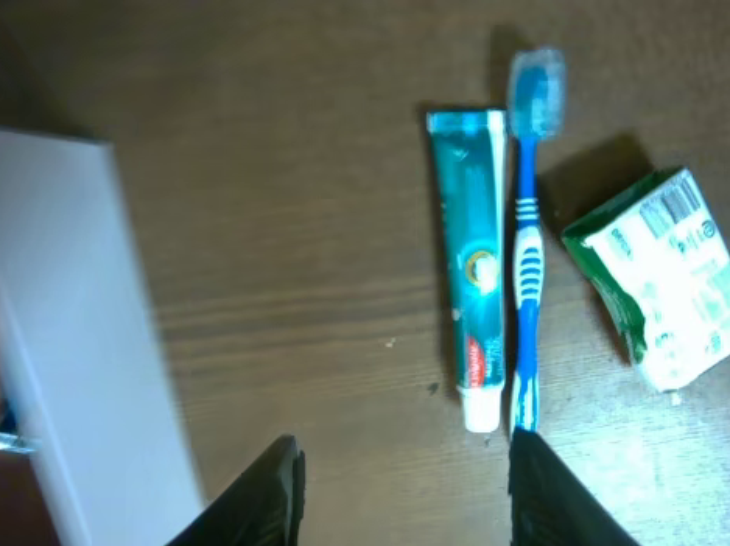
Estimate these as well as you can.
The blue toothbrush at column 534, row 86 sits on which side of the fingers, left or right?
Answer: Right.
The toothpaste tube at column 464, row 131 sits on which side of the fingers, left or right?
Answer: Right.
How far do you have to raise or lower the gripper, in its own frame, to point straight at the toothpaste tube at column 464, row 131?
Answer: Up by 3.8 centimetres.
If the end effector travels 20 centimetres straight along where it's pointed, does it stop short of the toothpaste tube at column 464, row 131?
Answer: No.
In the gripper's camera frame: up or down to point at the blue toothbrush at column 534, row 86?
Answer: Up.
